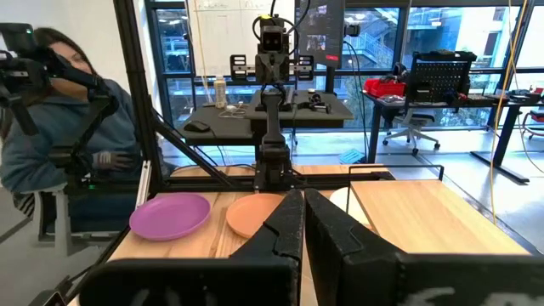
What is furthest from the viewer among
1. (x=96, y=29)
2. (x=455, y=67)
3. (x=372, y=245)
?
(x=96, y=29)

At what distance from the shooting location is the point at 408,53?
353.7cm

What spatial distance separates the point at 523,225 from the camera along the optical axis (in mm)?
1961

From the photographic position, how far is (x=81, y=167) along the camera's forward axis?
0.811 metres

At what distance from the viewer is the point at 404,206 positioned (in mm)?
502

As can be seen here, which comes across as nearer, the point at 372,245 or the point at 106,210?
the point at 372,245

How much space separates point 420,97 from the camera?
2.196 metres

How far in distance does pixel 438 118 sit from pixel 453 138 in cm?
31.0

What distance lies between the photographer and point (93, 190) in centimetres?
82.7

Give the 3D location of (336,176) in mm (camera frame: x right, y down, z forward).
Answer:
(191, 74, 903)

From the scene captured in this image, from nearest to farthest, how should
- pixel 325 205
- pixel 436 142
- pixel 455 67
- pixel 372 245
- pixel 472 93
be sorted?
pixel 372 245 → pixel 325 205 → pixel 455 67 → pixel 472 93 → pixel 436 142

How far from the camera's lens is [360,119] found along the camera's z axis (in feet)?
11.908

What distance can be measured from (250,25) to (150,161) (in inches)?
101.52

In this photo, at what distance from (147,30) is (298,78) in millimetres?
3393

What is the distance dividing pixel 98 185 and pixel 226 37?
8.360 ft

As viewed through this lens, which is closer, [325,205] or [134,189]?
[325,205]

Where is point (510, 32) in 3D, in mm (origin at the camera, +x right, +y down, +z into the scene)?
(2785, -1449, 3272)

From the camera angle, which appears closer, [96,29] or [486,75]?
[96,29]

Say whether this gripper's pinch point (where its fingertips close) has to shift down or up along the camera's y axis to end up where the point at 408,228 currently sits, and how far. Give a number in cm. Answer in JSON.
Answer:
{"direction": "down", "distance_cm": 10.2}

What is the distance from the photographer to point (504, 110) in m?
2.750

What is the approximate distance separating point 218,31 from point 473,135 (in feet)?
11.276

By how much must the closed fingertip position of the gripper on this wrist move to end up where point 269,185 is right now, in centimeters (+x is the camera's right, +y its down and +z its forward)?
(-3.5, 7.9, 73.3)

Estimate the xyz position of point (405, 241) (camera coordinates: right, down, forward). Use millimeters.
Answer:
(193, 133, 414)

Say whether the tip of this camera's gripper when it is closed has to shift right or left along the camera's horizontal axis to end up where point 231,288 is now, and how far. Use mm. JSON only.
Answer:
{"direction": "left", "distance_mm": 17}

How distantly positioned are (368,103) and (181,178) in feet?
9.181

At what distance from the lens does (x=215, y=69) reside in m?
3.114

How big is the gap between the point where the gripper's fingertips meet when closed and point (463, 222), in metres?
0.470
